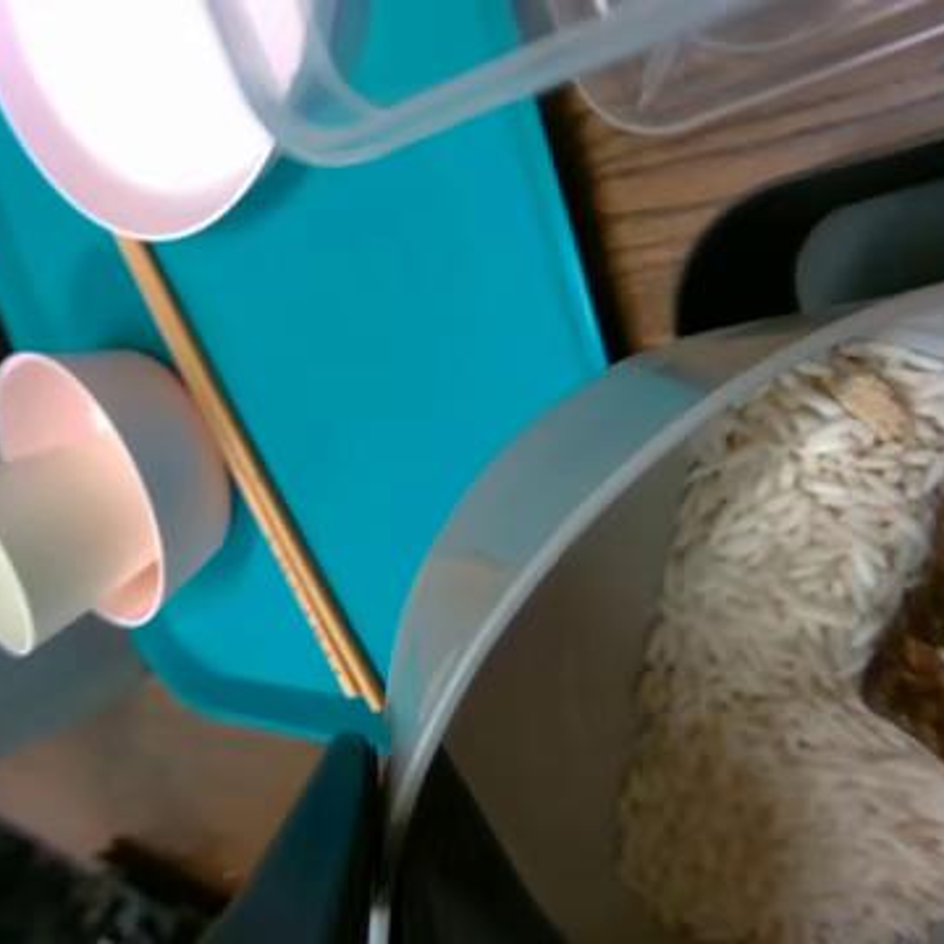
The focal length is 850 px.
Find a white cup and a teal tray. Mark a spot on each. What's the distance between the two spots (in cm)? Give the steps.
White cup: pixel (43, 533), depth ≈ 31.6 cm
Teal tray: pixel (381, 289), depth ≈ 26.5 cm
Offset across the image ≈ 14.9 cm
Depth offset = 31.6 - 26.5 = 5.1 cm
Distance = √(offset across the image² + depth offset²) = √(14.9² + 5.1²) = 15.7 cm
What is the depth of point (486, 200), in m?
0.230
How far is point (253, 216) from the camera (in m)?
0.290
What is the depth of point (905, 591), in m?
0.110
